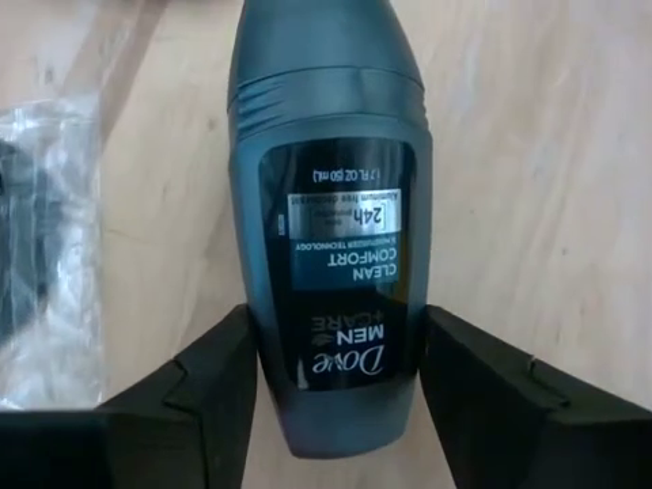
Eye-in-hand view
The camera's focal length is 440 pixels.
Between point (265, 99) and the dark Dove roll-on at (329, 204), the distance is 2.3cm.
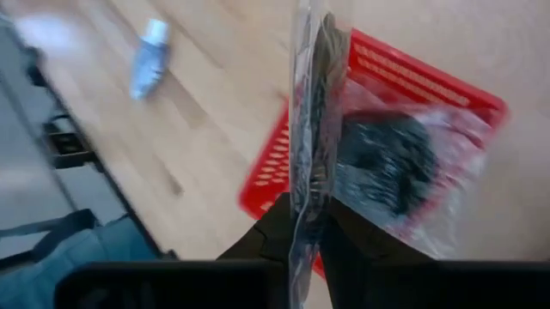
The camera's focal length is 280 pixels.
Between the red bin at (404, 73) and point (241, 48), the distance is 16.2cm.
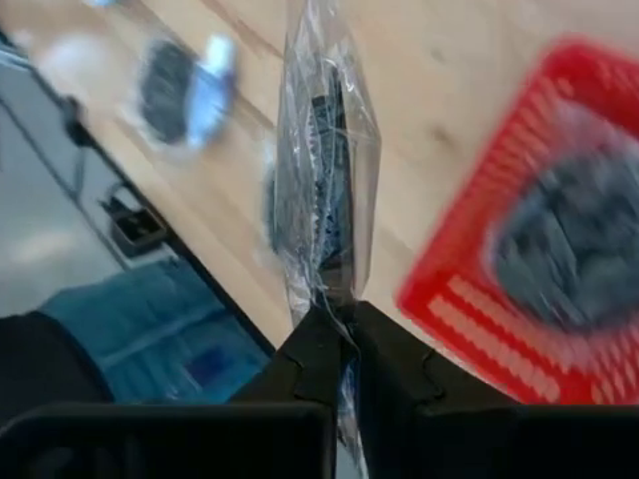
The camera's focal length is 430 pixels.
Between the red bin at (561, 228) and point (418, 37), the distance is 13.0cm.
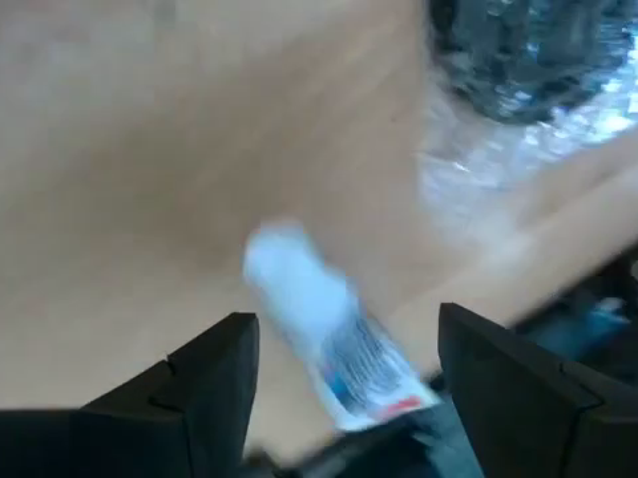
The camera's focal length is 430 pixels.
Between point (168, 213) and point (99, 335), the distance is 4.2cm.
